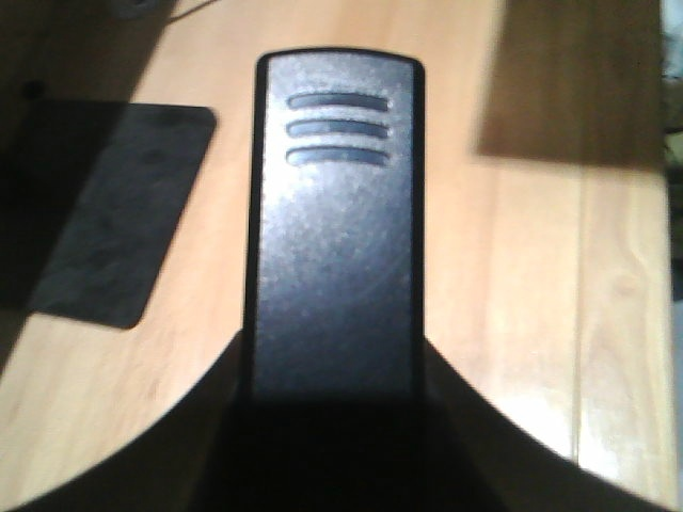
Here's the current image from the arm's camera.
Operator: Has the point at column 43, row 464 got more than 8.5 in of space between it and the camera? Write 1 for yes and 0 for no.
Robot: 1
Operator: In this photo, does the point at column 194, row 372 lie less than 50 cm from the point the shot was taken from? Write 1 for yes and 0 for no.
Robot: 1
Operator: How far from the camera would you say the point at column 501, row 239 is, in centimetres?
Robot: Roughly 30.1 cm.
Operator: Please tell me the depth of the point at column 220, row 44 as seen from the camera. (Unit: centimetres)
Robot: Roughly 43.3 cm.
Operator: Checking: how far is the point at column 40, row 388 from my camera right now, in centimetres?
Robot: Roughly 35.1 cm.
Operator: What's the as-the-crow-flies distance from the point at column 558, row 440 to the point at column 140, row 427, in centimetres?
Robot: Roughly 23.0 cm.
